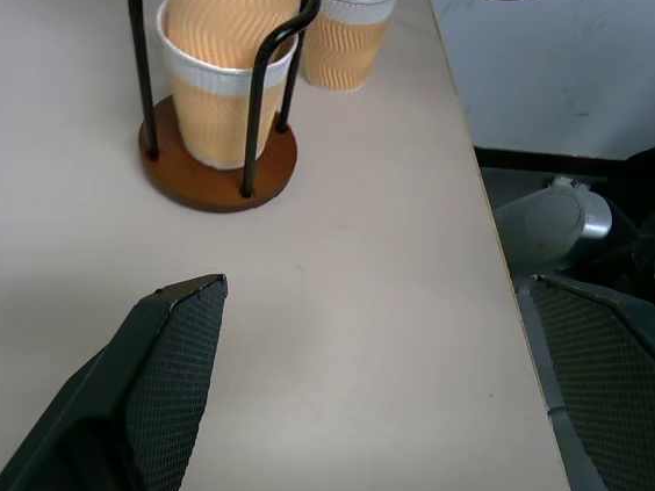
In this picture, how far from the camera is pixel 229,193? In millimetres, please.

290

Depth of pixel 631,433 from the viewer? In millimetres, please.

70

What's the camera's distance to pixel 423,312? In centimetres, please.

28.2

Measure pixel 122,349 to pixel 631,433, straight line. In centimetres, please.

7.9

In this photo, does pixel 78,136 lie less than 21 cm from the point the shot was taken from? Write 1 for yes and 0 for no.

0

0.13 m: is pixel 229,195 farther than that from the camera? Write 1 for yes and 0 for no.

1

